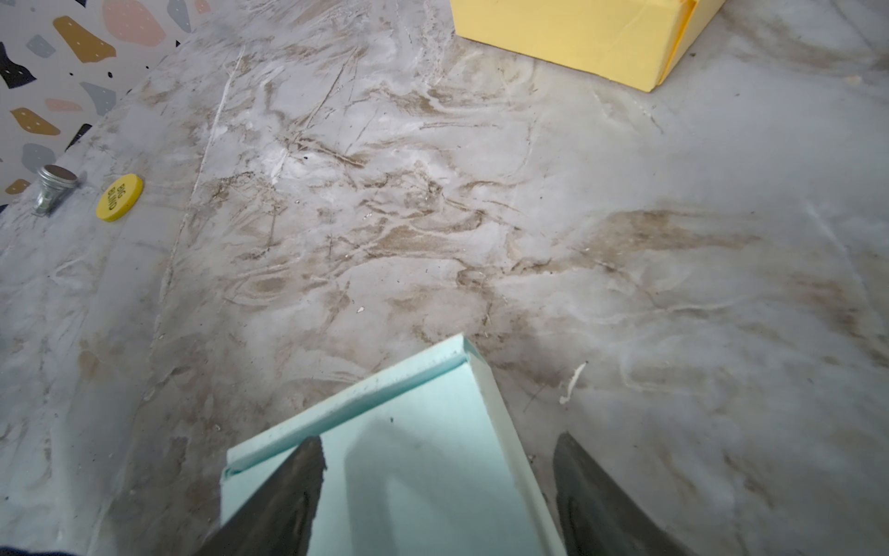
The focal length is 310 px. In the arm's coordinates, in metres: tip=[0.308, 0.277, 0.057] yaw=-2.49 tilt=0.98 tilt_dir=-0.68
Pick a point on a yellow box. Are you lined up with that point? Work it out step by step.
Yellow box: pixel (618, 39)
Spot straight below the gripper: (433, 452)
Gap right in the image ≈ 0.096 m
Gap up in the image ≈ 0.176 m
Image right, in the arm's axes = (cos(yaw), sin(yaw)) = (cos(-2.49), sin(-2.49)) = (-0.795, -0.606)
Image up, in the arm's axes = (-sin(yaw), cos(yaw)) = (0.606, -0.795)
Move = gap right * image right + gap up * image up = 0.096 * (-0.795, -0.606) + 0.176 * (0.606, -0.795) = (0.030, -0.198) m
Target = tip + move = (0.308, 0.277) + (0.030, -0.198) = (0.338, 0.079) m
Distance to move = sqrt(0.030^2 + (-0.198)^2) = 0.200 m
Lined up (within 0.02 m)? 0.200 >= 0.02, so no
